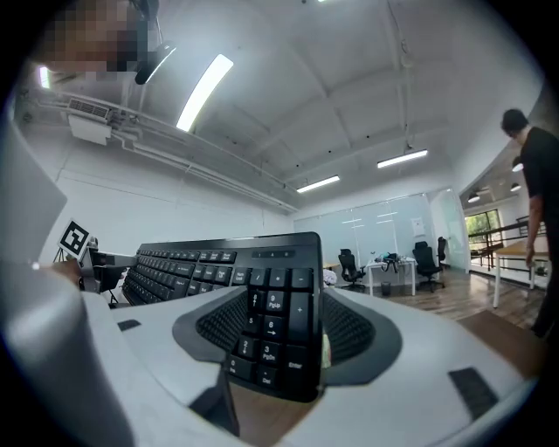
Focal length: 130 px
1. I want to know how far point 251,176 is from the camera. Give it in m.
3.81
2. the camera and point 269,115 more than 5 m apart? Return a boolean.
false
3. Point 347,194 vs point 375,234, which is nearer the lens?
point 375,234
4. Tell which is farther away: point 210,114 or point 254,224.
point 254,224
5. Guess how far point 390,195 is from the lens. Give it in m.
3.11
